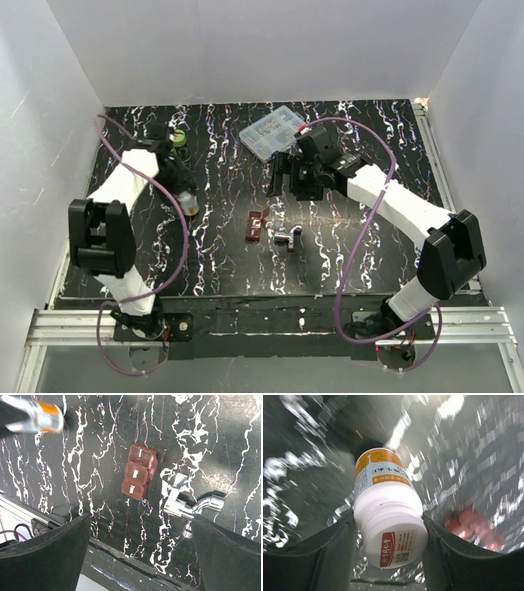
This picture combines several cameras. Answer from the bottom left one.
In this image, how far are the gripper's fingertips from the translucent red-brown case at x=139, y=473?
0.142m.
